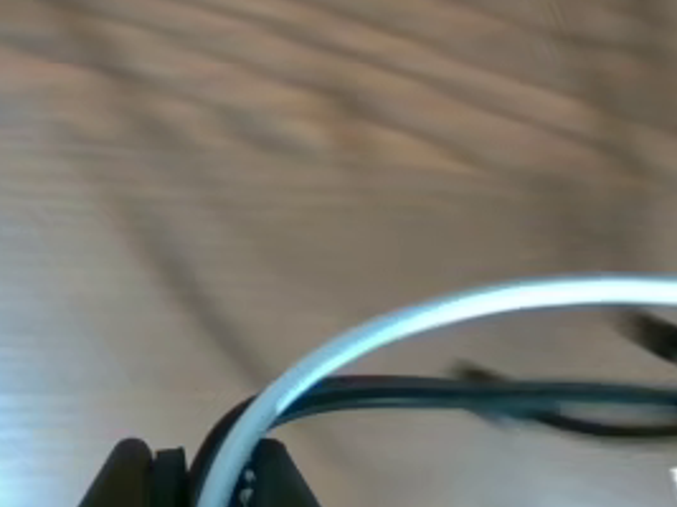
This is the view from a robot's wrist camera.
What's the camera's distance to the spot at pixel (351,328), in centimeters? 29.3 cm
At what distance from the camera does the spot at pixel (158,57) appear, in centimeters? 22.8 cm
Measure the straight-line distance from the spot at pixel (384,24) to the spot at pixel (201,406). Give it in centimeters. 13.7 cm
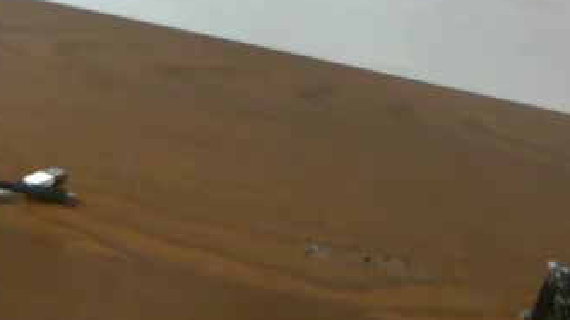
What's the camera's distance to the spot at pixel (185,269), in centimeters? 32.4 cm
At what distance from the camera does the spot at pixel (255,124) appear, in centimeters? 47.0 cm
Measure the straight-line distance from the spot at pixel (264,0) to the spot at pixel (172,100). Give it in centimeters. 17.1 cm
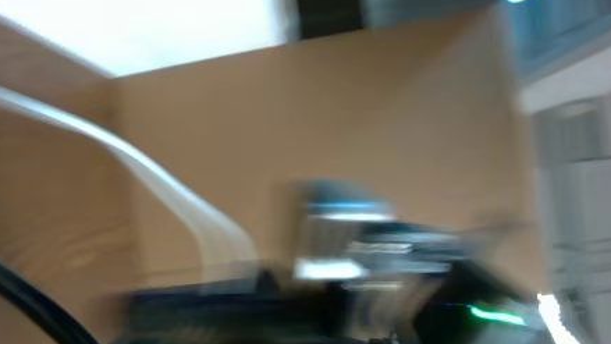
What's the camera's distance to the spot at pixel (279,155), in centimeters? 90.3 cm
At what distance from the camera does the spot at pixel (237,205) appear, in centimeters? 90.3 cm
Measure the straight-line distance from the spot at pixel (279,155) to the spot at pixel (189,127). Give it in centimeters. 19.1 cm
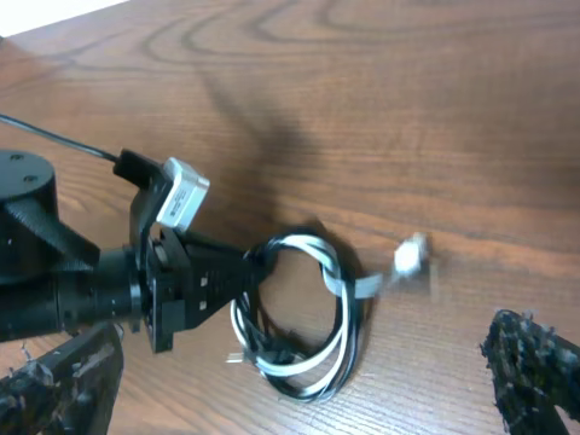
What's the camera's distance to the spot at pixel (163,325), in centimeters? 27.0 cm
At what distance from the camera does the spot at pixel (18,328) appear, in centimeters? 24.5 cm
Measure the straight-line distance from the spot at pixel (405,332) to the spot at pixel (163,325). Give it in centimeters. 17.2 cm
